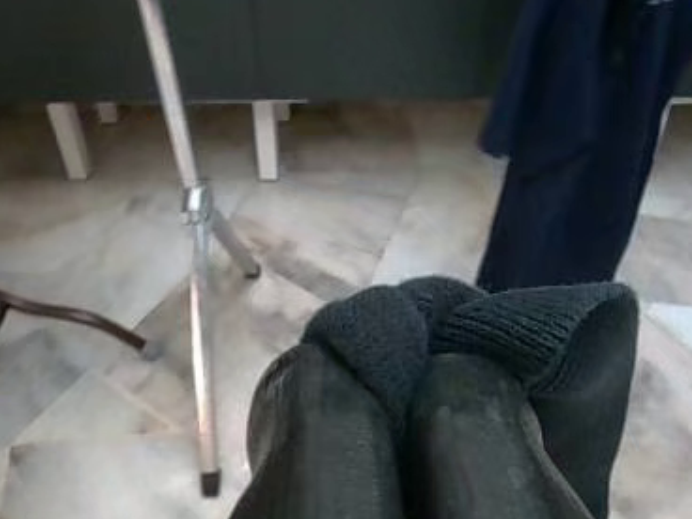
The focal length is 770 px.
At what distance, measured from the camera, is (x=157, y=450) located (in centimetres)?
98.4

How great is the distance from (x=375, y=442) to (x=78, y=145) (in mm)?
1494

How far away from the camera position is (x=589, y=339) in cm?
9.8

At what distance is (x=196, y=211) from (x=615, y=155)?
49.2 centimetres

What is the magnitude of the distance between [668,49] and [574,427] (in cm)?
84.4

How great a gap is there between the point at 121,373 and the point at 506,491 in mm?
1094

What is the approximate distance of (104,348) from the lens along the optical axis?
3.730 feet

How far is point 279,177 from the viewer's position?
1500 millimetres

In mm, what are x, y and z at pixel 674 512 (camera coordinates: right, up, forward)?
(397, -305, 899)

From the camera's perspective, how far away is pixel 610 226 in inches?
38.77

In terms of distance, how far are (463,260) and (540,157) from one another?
55.6 centimetres

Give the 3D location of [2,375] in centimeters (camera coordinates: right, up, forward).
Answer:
(-50.2, -16.9, 109.4)

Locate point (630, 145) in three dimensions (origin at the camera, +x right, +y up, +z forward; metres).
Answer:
(0.331, 0.131, 0.902)

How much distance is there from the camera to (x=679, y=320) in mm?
1162

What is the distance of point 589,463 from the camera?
0.362 feet

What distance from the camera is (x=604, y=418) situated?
4.17 inches

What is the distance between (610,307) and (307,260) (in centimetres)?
119.7

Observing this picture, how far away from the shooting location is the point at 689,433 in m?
0.990
